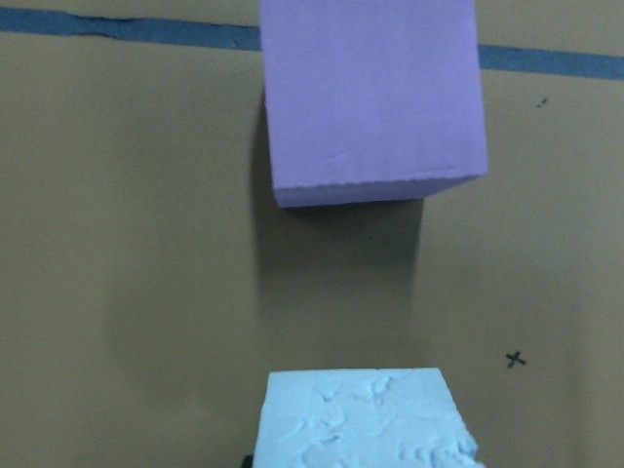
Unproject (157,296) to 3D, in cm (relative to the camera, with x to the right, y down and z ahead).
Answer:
(-6.2, 2.6, 18.1)

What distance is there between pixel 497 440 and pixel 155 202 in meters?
0.172

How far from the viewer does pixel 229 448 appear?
0.181m

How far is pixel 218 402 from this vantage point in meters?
0.181

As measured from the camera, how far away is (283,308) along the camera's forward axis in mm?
184

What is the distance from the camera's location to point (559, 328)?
190 mm

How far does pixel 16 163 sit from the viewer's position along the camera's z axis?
0.591 ft

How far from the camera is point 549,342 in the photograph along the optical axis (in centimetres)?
19.0

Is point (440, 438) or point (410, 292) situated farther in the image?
point (410, 292)

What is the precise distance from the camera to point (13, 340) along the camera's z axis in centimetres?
17.8

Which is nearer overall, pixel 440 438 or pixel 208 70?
pixel 440 438

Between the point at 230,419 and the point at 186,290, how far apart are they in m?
0.055

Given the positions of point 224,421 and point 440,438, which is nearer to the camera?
point 440,438

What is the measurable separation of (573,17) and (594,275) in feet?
0.371

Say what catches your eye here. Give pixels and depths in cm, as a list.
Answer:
- small black cross (515, 359): 18.9 cm

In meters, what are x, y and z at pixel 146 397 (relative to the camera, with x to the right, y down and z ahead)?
(-0.066, 0.066, 0.180)

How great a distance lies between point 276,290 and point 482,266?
0.087m

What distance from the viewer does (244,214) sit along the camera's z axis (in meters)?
0.184
